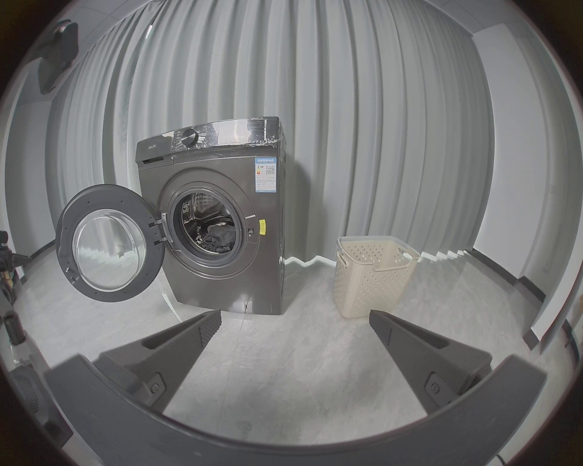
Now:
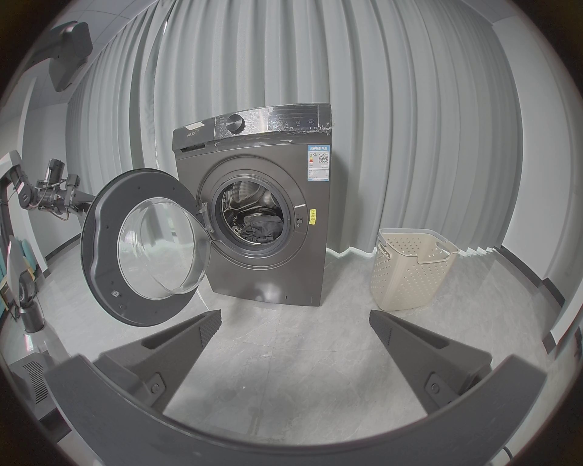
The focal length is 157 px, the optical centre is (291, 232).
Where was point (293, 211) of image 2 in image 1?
[244, 221]
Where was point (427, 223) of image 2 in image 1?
[393, 229]
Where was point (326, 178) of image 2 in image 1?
[273, 190]
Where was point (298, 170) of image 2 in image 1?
[247, 182]
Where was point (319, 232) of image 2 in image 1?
[271, 242]
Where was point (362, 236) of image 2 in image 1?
[328, 244]
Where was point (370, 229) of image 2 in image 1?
[335, 237]
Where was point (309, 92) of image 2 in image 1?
[274, 103]
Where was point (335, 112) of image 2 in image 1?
[299, 123]
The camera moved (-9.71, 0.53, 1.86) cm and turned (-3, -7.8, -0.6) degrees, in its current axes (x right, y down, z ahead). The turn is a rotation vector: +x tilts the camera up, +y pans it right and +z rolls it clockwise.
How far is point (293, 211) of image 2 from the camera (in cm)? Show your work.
Same point in image 1: (244, 221)
Lens distortion: small
Corrected for the turn = (244, 221) rotated by (3, 7.8, 0.6) degrees = (266, 213)
Parallax in x = 266 - 293 = -27 px
Pixels from centre = 266 - 291 = -25 px
Depth = (focal length * move right - pixels from centre * move ahead) / parallax = (157 * (-9.71) - (-25) * 1.86) / (-27) = (-1524.47 - (-46.5)) / (-27) = -1477.97 / (-27) = 54.7 cm
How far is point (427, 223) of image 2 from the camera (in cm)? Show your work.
Same point in image 1: (393, 229)
Lens distortion: too large to triangulate
Depth by eye: about 99.4 cm
